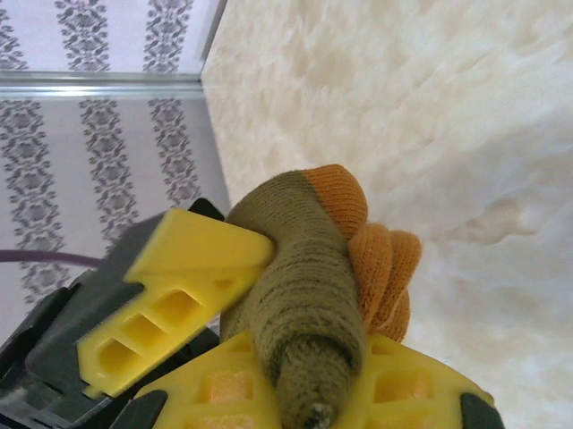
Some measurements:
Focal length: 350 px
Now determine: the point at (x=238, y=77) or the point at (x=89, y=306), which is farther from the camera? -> The point at (x=238, y=77) is the farther one.
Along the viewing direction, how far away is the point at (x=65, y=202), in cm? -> 65.2cm from the camera.
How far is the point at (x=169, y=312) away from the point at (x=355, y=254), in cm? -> Straight line: 5.4cm.
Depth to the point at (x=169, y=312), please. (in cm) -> The camera is 9.8cm from the point at (x=169, y=312).
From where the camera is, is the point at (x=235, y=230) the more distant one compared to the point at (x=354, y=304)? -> Yep.
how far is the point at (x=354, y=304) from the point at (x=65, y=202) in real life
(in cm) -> Best guess: 71.6cm.
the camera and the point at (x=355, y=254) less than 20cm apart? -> Yep.
